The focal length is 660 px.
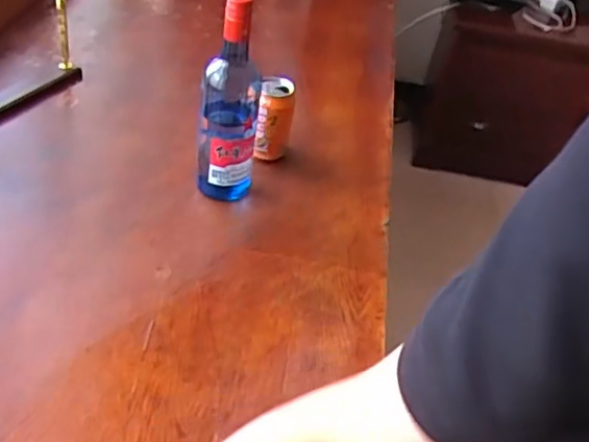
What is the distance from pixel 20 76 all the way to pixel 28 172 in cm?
29.6

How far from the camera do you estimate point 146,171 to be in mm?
948

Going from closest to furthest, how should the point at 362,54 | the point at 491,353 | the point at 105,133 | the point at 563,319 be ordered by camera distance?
the point at 563,319 → the point at 491,353 → the point at 105,133 → the point at 362,54

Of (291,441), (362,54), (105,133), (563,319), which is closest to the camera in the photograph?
(563,319)

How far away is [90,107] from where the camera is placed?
1050 millimetres

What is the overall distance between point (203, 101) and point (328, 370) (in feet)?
1.217

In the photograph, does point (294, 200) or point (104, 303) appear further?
point (294, 200)

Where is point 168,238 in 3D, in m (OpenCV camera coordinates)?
(-0.162, 0.022, 0.841)

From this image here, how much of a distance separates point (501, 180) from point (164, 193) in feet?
5.791

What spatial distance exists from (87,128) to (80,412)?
1.655 ft

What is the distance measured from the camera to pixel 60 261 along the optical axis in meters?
0.801

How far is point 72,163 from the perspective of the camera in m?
0.935

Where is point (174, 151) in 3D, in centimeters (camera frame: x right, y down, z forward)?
(-18.4, -10.7, 100.4)

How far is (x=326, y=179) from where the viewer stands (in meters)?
0.987

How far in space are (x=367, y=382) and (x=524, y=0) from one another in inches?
85.69

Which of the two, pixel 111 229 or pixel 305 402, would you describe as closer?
pixel 305 402

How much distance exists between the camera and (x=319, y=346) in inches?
29.26

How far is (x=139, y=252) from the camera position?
0.822 metres

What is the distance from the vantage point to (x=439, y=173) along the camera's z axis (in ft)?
7.845

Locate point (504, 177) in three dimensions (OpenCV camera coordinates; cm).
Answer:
(73.6, -15.5, 240.2)

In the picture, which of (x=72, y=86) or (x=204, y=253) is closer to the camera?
(x=204, y=253)

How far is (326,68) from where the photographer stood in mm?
1240

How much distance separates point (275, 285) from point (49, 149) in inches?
16.27
